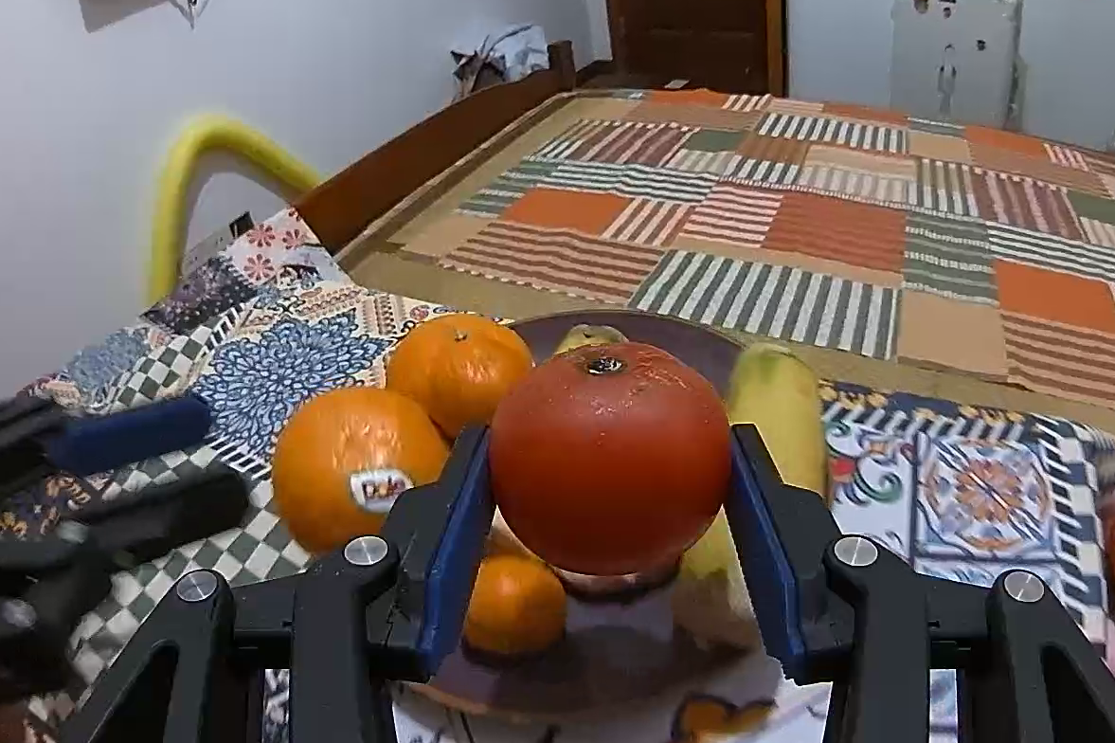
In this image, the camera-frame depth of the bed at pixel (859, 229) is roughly 28.6 in.
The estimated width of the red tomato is 1.8 in.
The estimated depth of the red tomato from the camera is 3.9 in.
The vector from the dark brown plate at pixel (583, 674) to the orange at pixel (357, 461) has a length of 3.7 in.
